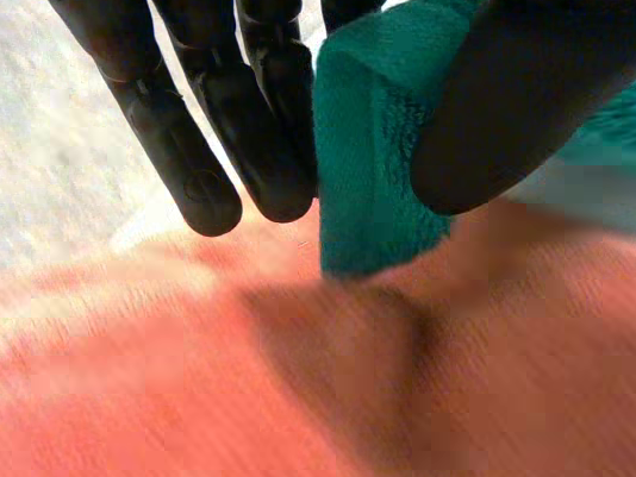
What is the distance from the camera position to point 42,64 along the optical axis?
19.42 inches

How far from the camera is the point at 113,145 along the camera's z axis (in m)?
0.540

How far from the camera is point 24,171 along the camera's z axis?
0.505m

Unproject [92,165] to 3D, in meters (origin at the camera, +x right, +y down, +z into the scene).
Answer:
(-0.255, -0.082, 0.534)

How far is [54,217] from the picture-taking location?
0.526 m

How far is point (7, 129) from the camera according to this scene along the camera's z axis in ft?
1.610

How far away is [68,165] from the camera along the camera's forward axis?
523 millimetres

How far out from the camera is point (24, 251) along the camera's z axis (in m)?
0.520

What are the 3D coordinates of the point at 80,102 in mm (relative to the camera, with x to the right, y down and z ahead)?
(-260, -149, 517)

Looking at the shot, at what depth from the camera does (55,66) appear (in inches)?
19.65

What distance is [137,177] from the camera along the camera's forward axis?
55.9 cm
